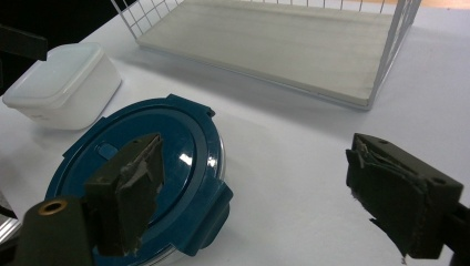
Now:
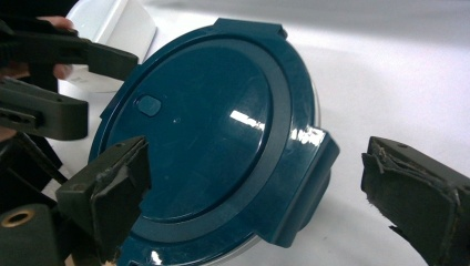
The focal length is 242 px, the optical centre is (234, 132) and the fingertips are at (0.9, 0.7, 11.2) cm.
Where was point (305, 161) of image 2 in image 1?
[208, 199]
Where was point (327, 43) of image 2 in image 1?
[248, 117]
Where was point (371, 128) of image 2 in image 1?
[268, 180]
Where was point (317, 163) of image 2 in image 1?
[215, 202]
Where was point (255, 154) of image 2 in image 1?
[181, 190]
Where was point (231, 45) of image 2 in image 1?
[175, 116]
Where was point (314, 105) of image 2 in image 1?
[220, 164]
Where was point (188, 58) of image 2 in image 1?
[143, 119]
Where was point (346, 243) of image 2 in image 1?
[245, 262]
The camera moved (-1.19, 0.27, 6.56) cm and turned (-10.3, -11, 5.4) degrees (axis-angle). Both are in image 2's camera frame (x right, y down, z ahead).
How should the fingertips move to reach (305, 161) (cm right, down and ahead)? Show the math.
Match in image 1: (208, 199)
Lens distortion: small
Corrected for the turn = (208, 199) rotated by (10.3, 11, -5.4) degrees = (259, 154)
Disparity in x = 259 - 305 = -46 px
Pixels from centre = 259 - 234 = 25 px
Depth = (focal length · move right - pixels from centre · move ahead) / disparity = (242 · (-1.19) - 25 · 6.56) / (-46) = (-287.98 - 164) / (-46) = -451.98 / (-46) = 9.8 cm
Right of the camera = (x - centre x) · depth / focal length = (305 - 234) · 9.8 / 242 = 2.9 cm
Down from the camera = (y - centre y) · depth / focal length = (161 - 132) · 9.8 / 242 = 1.2 cm
Offset = (right, down, depth) - fingertips = (2.9, 1.2, 9.8) - (0.9, 0.7, 11.2) = (2.0, 0.5, -1.4) cm
Is that point where the fingertips would close? yes
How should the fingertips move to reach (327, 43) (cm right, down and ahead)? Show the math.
Match in image 1: (248, 117)
Lens distortion: small
Corrected for the turn = (248, 117) rotated by (10.3, 11, -5.4) degrees = (293, 68)
Disparity in x = 293 - 327 = -34 px
Pixels from centre = 293 - 234 = 59 px
Depth = (focal length · move right - pixels from centre · move ahead) / disparity = (242 · (-1.19) - 59 · 6.56) / (-34) = (-287.98 - 387.04) / (-34) = -675.02 / (-34) = 19.9 cm
Right of the camera = (x - centre x) · depth / focal length = (327 - 234) · 19.9 / 242 = 7.6 cm
Down from the camera = (y - centre y) · depth / focal length = (43 - 132) · 19.9 / 242 = -7.3 cm
Offset = (right, down, depth) - fingertips = (7.6, -7.3, 19.9) - (0.9, 0.7, 11.2) = (6.7, -8.0, 8.7) cm
Is that point where the fingertips would close? no
